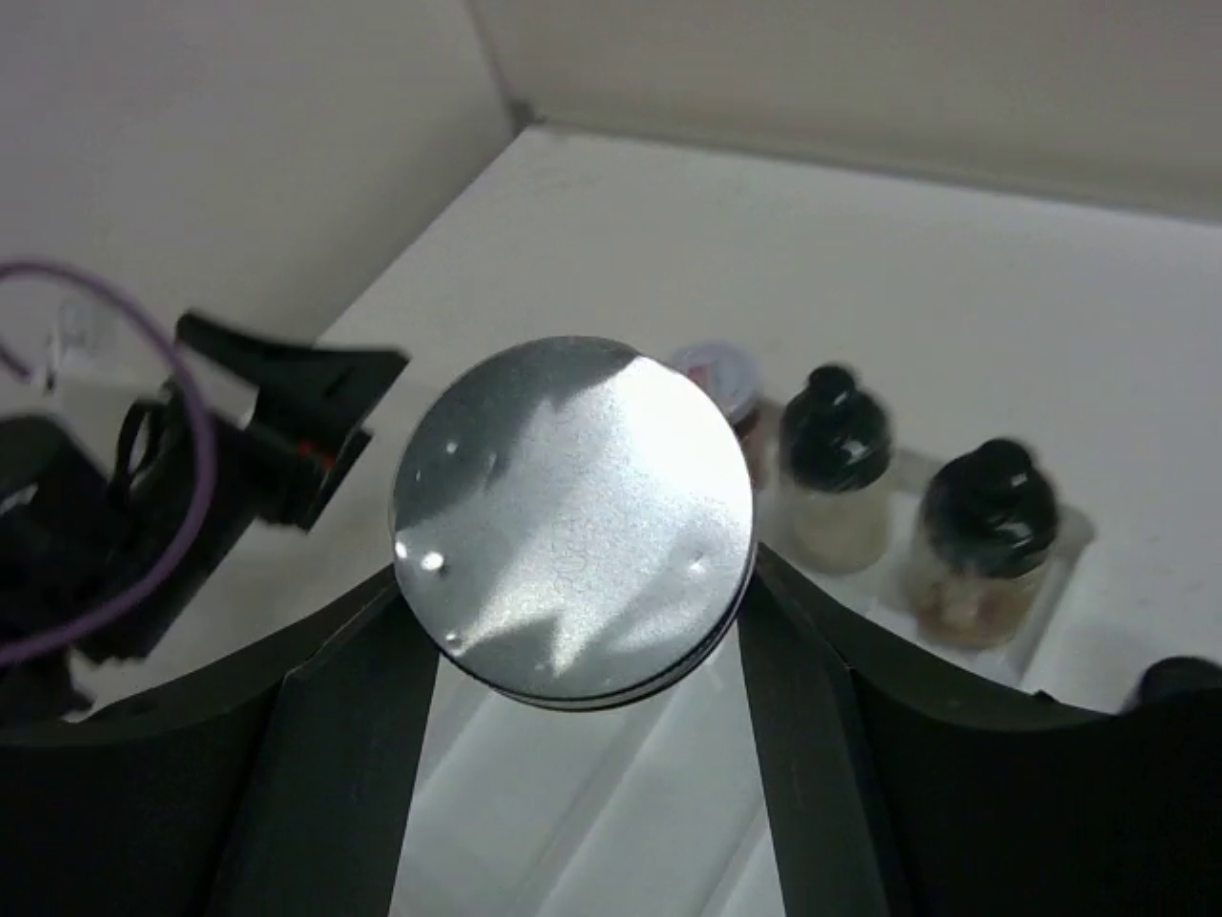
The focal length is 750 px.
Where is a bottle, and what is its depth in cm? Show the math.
Pixel: (833, 428)
Edges: (782, 471), (889, 467)
Size in the image = sqrt((889 - 782)^2 + (471 - 467)^2) = 107 px
Real size ≈ 5.6 cm
Distance from the camera = focal length * real size / size in the image = 750 * 5.6 / 107 = 39.3 cm
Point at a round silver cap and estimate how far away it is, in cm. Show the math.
Pixel: (575, 516)
Edges: (572, 337), (572, 707)
Size in the image = 707 - 337 = 370 px
Real size ≈ 6.1 cm
Distance from the camera = focal length * real size / size in the image = 750 * 6.1 / 370 = 12.4 cm
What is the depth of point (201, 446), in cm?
37.9
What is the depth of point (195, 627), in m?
0.580
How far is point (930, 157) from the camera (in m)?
0.641
